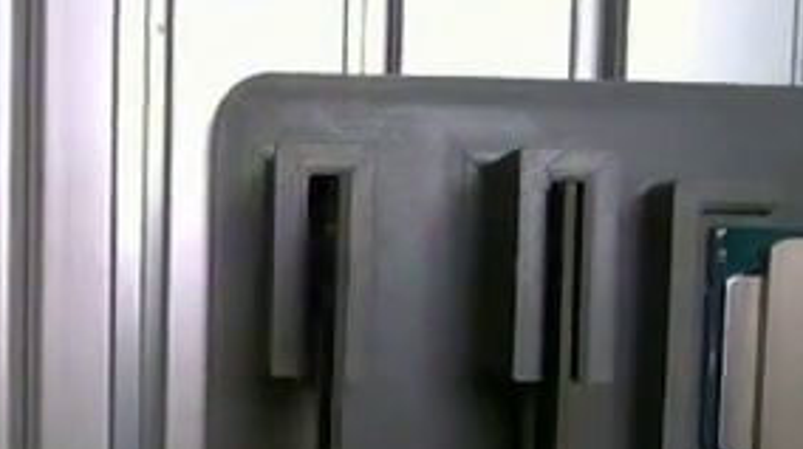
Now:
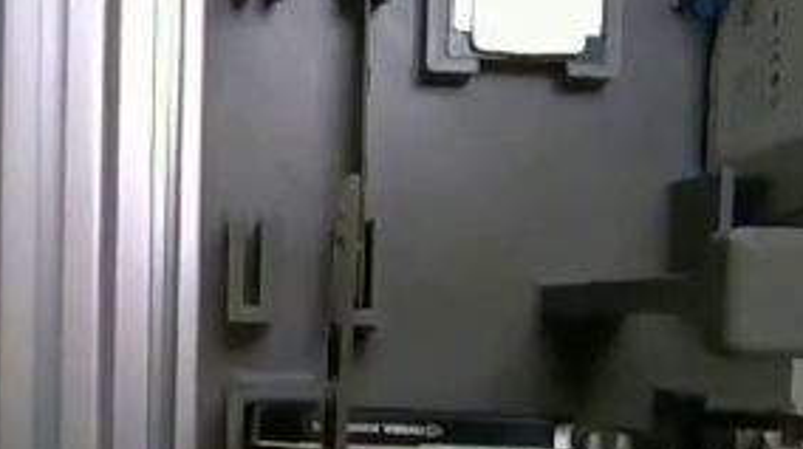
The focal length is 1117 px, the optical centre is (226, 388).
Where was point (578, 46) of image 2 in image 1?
out of view
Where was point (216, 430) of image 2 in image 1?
out of view
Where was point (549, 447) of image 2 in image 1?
out of view
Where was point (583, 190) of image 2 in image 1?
out of view
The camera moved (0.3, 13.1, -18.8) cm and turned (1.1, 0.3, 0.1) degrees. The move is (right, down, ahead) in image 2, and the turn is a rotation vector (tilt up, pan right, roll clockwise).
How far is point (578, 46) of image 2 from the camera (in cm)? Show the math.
In image 1: out of view, so can't triangulate
Depth ≈ 36.6 cm
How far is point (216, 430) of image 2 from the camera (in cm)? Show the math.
In image 1: out of view, so can't triangulate
Depth ≈ 38.6 cm
